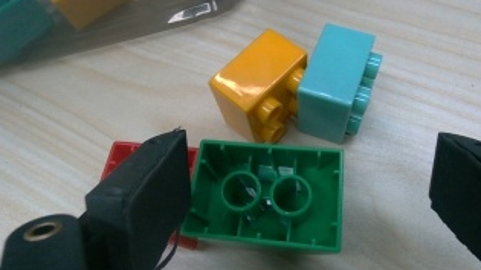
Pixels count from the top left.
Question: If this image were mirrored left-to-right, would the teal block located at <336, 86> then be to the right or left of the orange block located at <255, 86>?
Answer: left

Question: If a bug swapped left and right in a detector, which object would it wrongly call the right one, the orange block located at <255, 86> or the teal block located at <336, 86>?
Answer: the orange block

